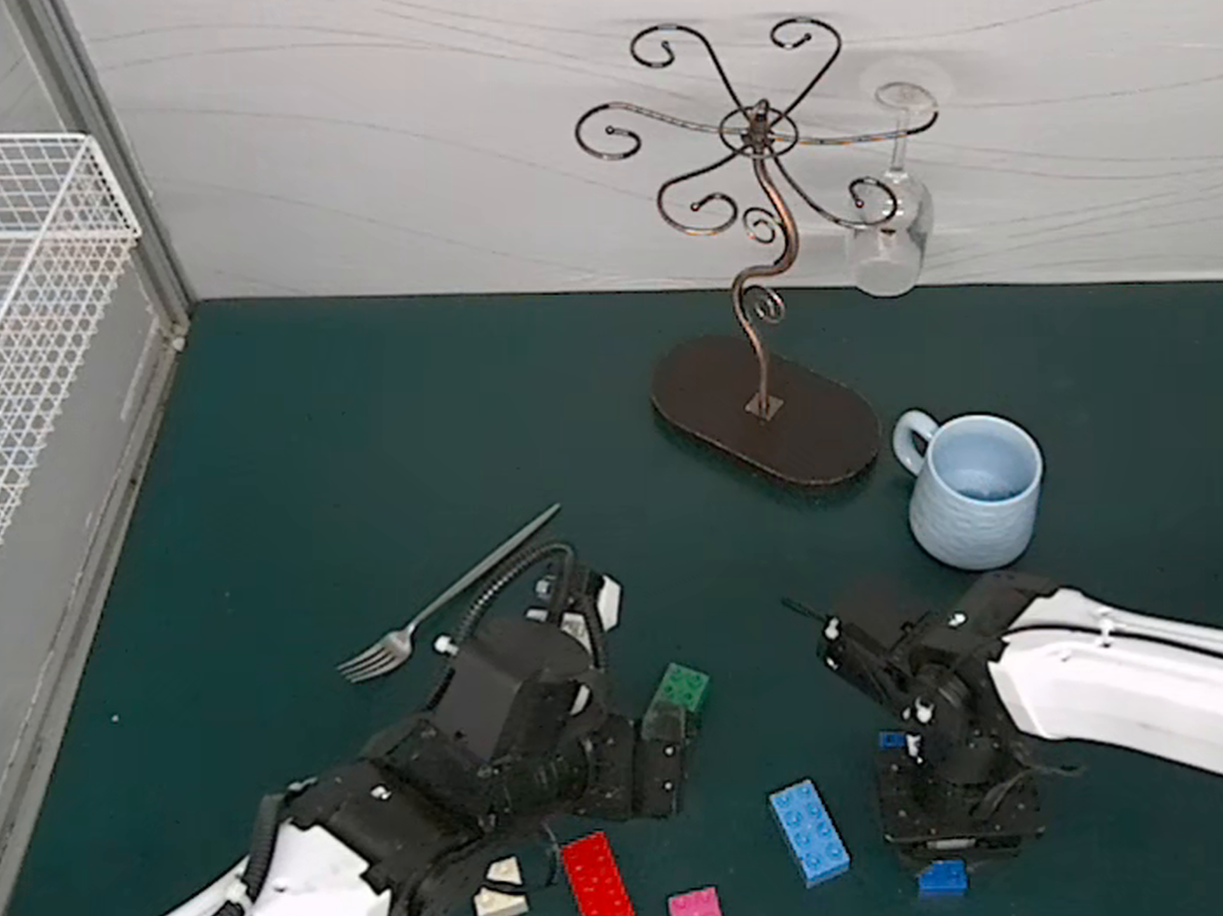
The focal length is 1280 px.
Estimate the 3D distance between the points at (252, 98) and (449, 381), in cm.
29.2
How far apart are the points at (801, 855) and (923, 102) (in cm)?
53.7
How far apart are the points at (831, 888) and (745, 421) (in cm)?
41.4
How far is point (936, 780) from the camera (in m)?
0.76
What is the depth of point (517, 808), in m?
0.67
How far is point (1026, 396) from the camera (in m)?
1.19
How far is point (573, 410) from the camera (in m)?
1.16
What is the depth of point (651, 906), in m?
0.85
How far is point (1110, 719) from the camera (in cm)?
60.8
